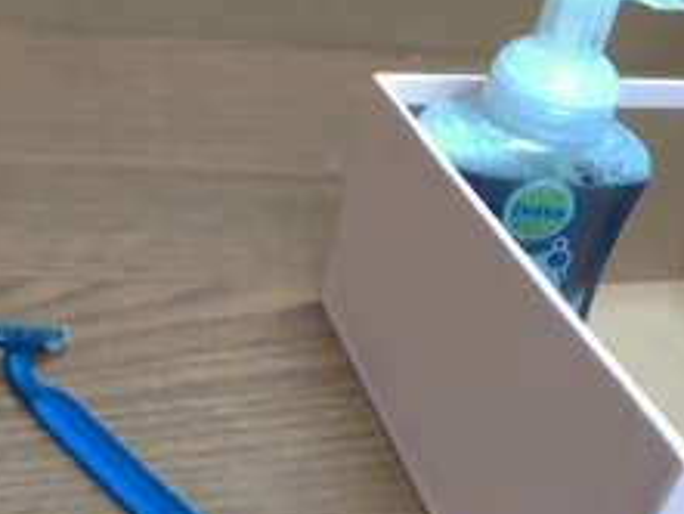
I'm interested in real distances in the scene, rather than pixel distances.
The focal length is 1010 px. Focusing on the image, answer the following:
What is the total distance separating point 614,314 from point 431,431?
146mm

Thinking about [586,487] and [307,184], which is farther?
[307,184]

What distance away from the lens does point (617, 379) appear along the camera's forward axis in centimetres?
25.1

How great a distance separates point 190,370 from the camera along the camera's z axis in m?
0.366

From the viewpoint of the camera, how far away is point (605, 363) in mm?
254

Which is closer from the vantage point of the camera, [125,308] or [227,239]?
[125,308]

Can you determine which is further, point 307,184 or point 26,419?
point 307,184

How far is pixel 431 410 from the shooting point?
1.109 feet

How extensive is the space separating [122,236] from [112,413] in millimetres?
105

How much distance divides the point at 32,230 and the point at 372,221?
148 millimetres

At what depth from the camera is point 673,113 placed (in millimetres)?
418

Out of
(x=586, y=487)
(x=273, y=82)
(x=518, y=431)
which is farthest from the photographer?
(x=273, y=82)

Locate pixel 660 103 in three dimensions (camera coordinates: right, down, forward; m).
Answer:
(0.125, -0.062, 0.412)

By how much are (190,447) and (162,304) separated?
75 millimetres

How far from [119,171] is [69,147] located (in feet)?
0.104

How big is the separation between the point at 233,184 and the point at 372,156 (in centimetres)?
12.7

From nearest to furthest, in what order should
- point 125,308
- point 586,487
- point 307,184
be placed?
point 586,487 → point 125,308 → point 307,184

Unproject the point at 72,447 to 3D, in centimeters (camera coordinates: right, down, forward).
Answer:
(-8.6, 6.0, 31.8)

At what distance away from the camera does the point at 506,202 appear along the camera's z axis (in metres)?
0.340

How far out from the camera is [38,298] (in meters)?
0.380

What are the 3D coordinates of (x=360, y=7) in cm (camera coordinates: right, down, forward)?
(1.1, -15.8, 63.0)

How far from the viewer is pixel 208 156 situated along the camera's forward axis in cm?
49.4

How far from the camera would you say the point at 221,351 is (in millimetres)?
378
